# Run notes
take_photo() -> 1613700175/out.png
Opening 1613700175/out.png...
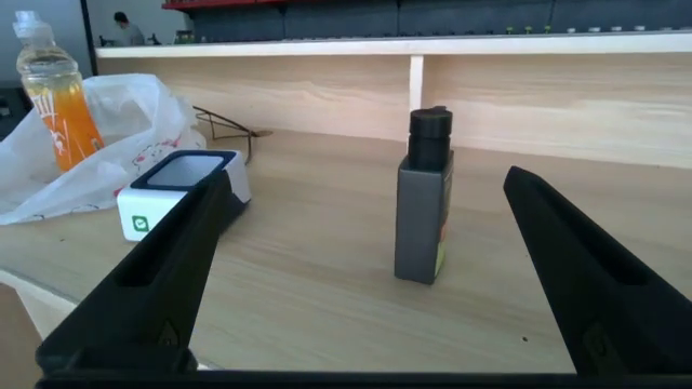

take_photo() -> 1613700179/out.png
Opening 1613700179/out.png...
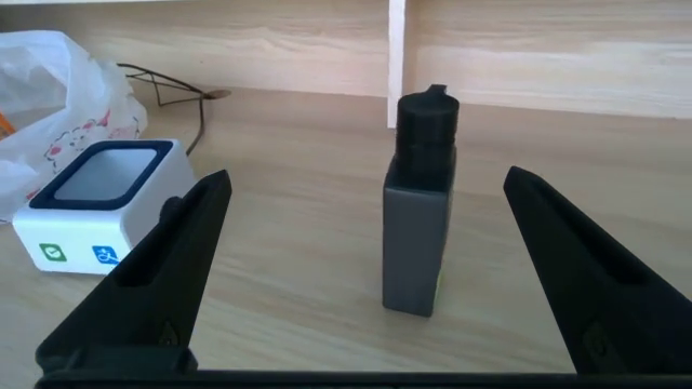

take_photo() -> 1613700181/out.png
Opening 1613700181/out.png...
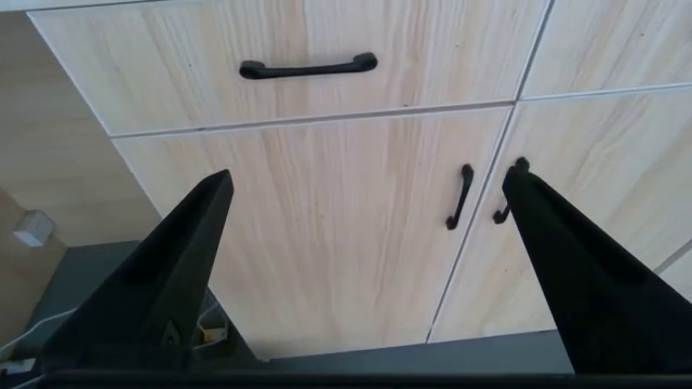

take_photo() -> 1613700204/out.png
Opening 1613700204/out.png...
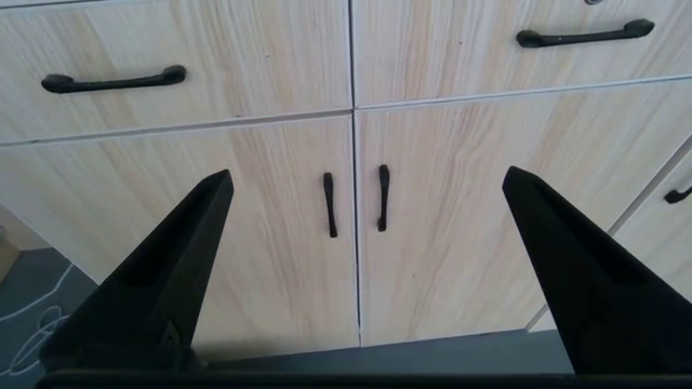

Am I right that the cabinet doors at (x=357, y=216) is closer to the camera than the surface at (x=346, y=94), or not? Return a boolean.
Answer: false
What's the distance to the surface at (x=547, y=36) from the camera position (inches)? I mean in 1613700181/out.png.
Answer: 14.8
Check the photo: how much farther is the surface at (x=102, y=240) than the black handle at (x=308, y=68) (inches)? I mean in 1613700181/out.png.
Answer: 36.0
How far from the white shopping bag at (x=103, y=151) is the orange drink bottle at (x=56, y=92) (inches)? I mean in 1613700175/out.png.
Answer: 5.6
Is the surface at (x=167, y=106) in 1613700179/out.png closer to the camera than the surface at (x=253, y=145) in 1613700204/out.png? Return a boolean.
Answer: false
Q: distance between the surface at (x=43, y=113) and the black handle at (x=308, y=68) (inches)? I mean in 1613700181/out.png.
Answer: 34.6
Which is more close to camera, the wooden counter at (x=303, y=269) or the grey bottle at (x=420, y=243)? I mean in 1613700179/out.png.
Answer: grey bottle
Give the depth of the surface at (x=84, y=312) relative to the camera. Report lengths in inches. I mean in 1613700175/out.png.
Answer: 2.7
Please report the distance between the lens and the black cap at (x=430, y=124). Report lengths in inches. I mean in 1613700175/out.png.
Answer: 9.9
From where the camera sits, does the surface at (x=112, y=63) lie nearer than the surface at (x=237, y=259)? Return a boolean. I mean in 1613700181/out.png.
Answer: true
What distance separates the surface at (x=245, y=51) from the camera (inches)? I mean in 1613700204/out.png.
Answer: 13.1
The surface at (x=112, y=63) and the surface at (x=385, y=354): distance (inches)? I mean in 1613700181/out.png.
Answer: 35.7
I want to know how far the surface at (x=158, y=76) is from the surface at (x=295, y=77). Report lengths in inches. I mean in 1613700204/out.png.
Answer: 5.1
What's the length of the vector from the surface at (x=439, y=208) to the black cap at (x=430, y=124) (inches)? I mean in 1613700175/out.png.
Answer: 2.4
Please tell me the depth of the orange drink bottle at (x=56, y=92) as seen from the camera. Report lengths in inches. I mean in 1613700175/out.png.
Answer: 19.9
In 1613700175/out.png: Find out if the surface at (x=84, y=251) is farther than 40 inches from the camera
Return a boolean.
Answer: false
